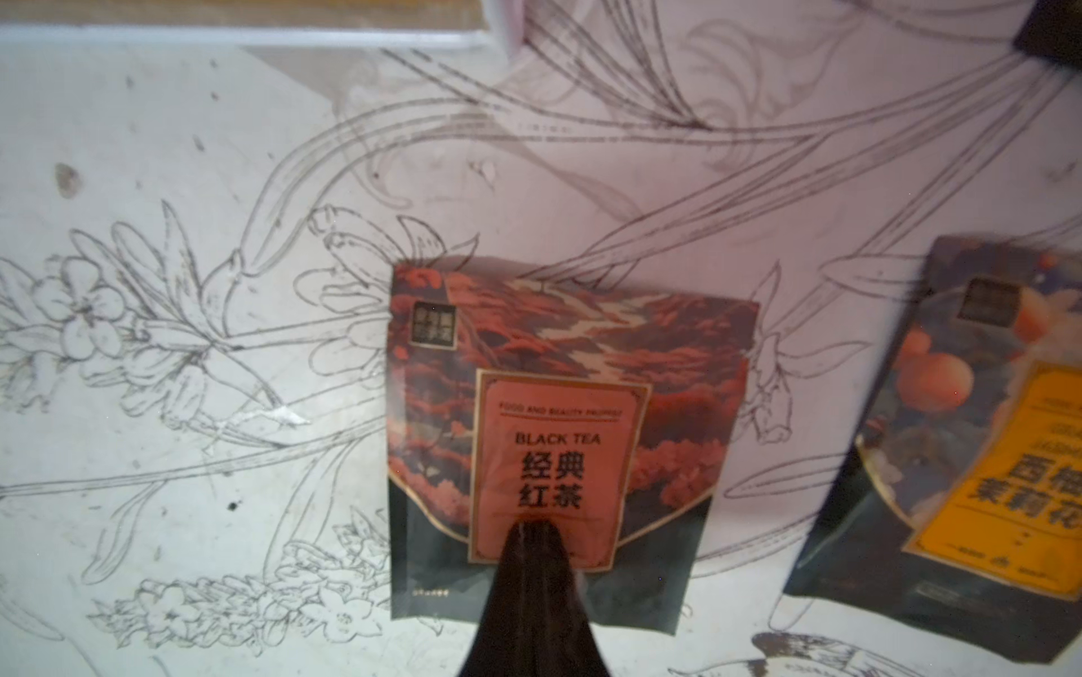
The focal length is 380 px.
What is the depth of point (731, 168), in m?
0.07
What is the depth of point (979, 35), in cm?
6.7
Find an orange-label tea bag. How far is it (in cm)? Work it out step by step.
Location: (558, 429)
Opposite edges: (472, 465), (627, 478)
Span in pixels = sqrt((627 - 472)^2 + (478 - 465)^2) = 156 px
Actual span ≈ 3.7 cm
Distance = focal length * actual span / span in pixels = 380 * 3.7 / 156 = 9.0 cm
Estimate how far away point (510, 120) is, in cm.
7.3
